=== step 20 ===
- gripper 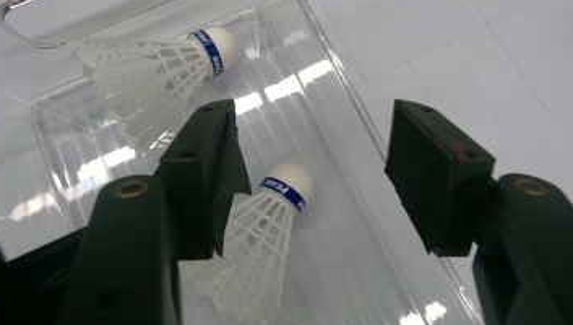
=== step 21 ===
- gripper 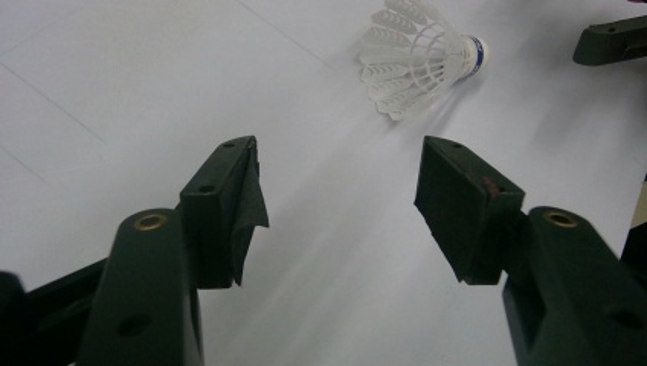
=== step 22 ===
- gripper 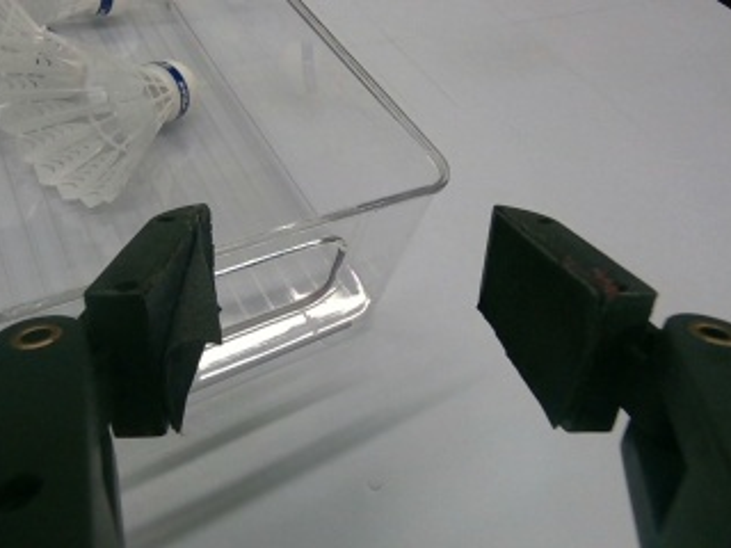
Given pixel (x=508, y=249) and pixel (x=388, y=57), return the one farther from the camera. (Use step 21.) Of pixel (x=508, y=249) and pixel (x=388, y=57), the more distant from the viewpoint is pixel (x=388, y=57).
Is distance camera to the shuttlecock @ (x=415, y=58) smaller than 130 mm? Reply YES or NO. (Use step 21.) NO
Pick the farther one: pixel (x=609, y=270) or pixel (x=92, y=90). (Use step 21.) Comparing pixel (x=92, y=90) and pixel (x=609, y=270), the more distant object is pixel (x=92, y=90).
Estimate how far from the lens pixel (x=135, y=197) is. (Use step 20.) The distance from the camera to pixel (x=135, y=197) is 75 mm.
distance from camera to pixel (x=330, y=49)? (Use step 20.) The distance from the camera to pixel (x=330, y=49) is 217 mm.
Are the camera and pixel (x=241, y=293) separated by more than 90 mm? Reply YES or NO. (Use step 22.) YES
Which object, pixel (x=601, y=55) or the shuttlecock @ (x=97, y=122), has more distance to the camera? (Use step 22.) Between pixel (x=601, y=55) and the shuttlecock @ (x=97, y=122), the one lying at greater depth is pixel (x=601, y=55).
